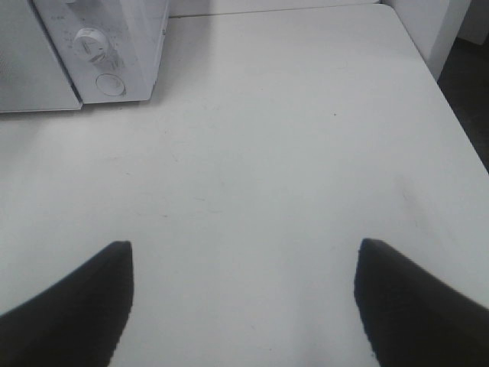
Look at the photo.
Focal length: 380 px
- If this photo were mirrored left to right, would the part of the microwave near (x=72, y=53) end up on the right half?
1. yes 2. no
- 1.
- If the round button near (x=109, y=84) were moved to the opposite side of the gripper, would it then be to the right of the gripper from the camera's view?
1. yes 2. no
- 1.
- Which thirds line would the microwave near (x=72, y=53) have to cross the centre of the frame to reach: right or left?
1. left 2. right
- 2.
